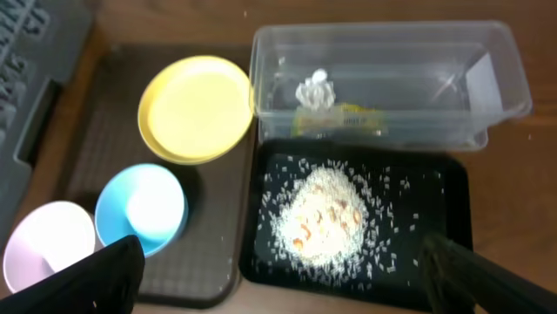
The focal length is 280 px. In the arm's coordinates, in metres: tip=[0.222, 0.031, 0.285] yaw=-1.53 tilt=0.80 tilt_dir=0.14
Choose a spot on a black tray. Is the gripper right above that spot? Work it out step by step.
Black tray: at (436, 195)
Going straight down, the gripper lands at: (297, 264)
Error right in the image ≈ 0.190 m
Error up in the image ≈ 0.088 m
Image right, in the arm's axes = (cos(yaw), sin(yaw)) = (cos(-1.53), sin(-1.53)) = (0.041, -0.999)
Image up, in the arm's axes = (-sin(yaw), cos(yaw)) = (0.999, 0.041)
Move = error right × image right + error up × image up = 0.190 × (0.041, -0.999) + 0.088 × (0.999, 0.041) = (0.096, -0.186) m
Goal = tip + move = (0.222, 0.031) + (0.096, -0.186) = (0.318, -0.155) m
Length of the move = √(0.096² + (-0.186)²) = 0.209 m
Lined up (within 0.02 m)? 0.209 ≥ 0.02, so no
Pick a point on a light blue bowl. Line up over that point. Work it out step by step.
Light blue bowl: at (145, 180)
Going straight down, the gripper lands at: (297, 264)
Error right in the image ≈ -0.215 m
Error up in the image ≈ 0.109 m
Image right, in the arm's axes = (cos(yaw), sin(yaw)) = (cos(-1.53), sin(-1.53)) = (0.041, -0.999)
Image up, in the arm's axes = (-sin(yaw), cos(yaw)) = (0.999, 0.041)
Move = error right × image right + error up × image up = -0.215 × (0.041, -0.999) + 0.109 × (0.999, 0.041) = (0.100, 0.219) m
Goal = tip + move = (0.222, 0.031) + (0.100, 0.219) = (0.322, 0.250) m
Length of the move = √(0.100² + 0.219²) = 0.241 m
Lined up already (within 0.02 m)? 0.241 ≥ 0.02, so no
